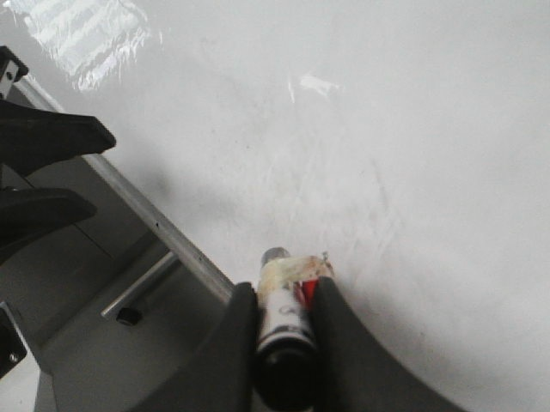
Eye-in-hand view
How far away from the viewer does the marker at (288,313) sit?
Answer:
about 3.6 inches
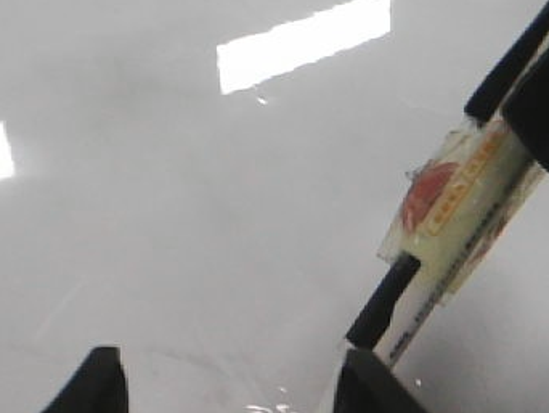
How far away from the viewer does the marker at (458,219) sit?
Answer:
about 8.7 inches
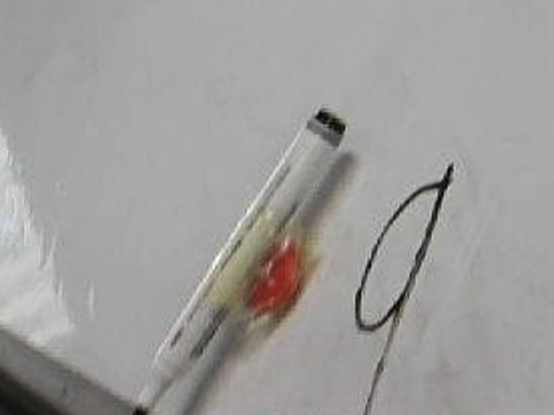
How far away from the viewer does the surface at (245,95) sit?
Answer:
about 18.4 inches
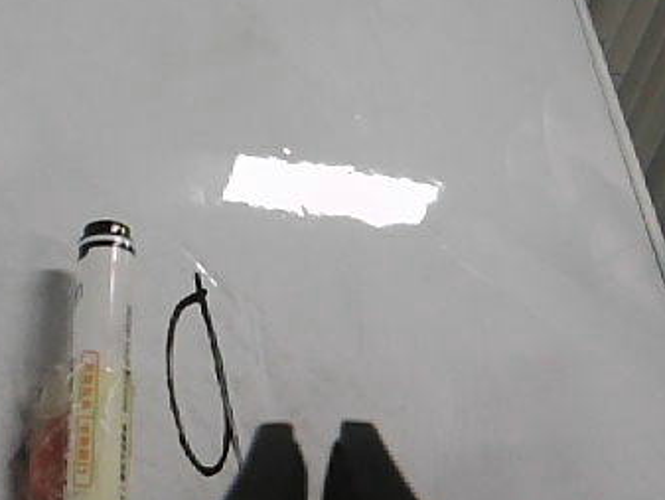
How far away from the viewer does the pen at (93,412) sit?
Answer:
about 9.3 inches
